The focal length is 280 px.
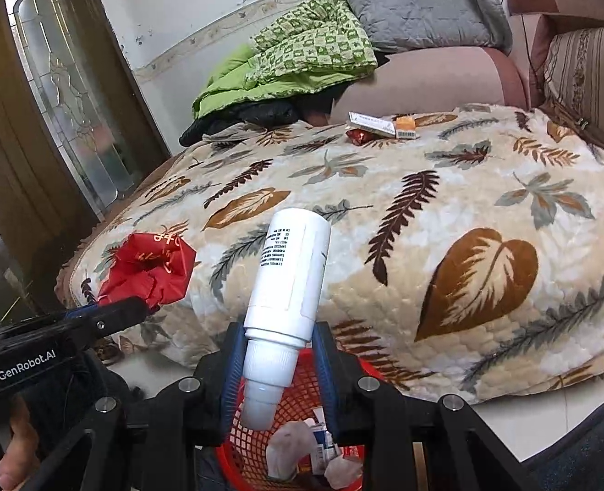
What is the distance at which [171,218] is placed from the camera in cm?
54.7

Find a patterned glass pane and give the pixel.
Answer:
(66,89)

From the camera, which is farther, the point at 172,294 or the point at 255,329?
the point at 172,294

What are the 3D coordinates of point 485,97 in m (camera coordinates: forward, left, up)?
(0.664, -0.589, 0.471)

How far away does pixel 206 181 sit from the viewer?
2.232 feet

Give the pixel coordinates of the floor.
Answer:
(530, 420)

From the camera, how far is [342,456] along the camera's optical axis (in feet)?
0.920

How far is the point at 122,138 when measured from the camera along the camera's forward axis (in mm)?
1137

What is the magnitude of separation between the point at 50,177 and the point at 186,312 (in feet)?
3.263

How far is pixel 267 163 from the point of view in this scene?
2.149 feet

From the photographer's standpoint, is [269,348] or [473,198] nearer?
[269,348]

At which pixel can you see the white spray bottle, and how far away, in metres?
(288,291), 0.112 metres

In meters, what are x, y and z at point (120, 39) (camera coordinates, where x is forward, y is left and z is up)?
(0.986, 0.952, 1.152)

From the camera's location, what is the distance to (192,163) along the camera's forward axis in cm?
91.4

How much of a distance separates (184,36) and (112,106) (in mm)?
505

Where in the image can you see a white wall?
(171, 7)

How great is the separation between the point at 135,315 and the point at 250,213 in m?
0.316

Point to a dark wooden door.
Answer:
(6, 135)

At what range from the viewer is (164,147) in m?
1.376

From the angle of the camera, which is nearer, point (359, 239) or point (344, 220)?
point (359, 239)

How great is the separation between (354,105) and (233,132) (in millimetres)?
417

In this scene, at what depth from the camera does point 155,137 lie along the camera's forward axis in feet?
4.350
